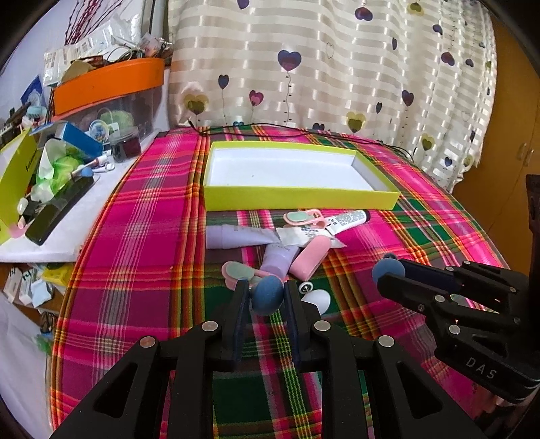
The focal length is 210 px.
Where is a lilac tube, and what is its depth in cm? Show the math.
Location: (236, 237)
Edge pixels: (205, 237), (278, 237)
Size in pixels = 278 - 205 = 73 px
True size ~ 7.1 cm
Depth = focal length * true size / size in pixels = 210 * 7.1 / 73 = 20.4 cm
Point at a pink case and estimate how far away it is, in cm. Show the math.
Location: (310, 258)
Edge pixels: (302, 250), (320, 263)
Size in pixels = sqrt((320 - 302)**2 + (263 - 250)**2) = 22 px
True size ~ 2.0 cm
Depth = focal length * true size / size in pixels = 210 * 2.0 / 22 = 19.1 cm
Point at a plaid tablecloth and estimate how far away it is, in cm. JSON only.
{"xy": [145, 237], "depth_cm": 20.5}
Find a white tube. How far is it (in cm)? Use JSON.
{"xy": [347, 219], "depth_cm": 23.8}
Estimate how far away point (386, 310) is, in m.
0.166
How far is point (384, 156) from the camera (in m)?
0.505
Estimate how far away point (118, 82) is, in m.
0.257
